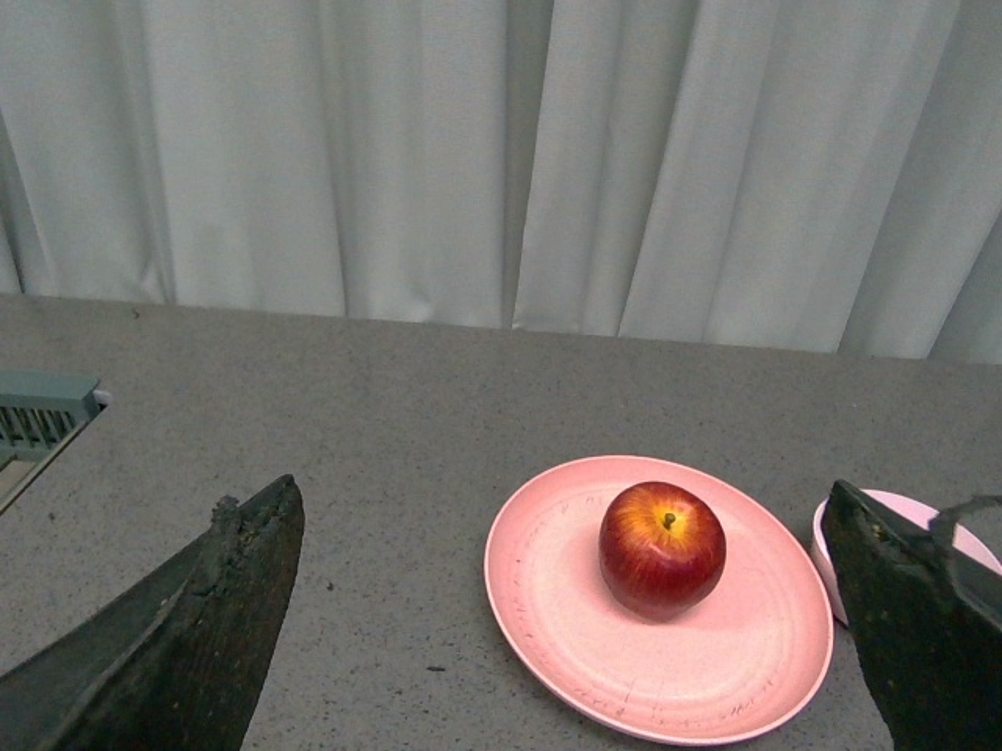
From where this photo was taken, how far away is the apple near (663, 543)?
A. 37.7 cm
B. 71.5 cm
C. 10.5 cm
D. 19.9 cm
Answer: A
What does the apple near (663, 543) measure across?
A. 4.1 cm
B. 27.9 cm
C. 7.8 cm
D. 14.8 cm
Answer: C
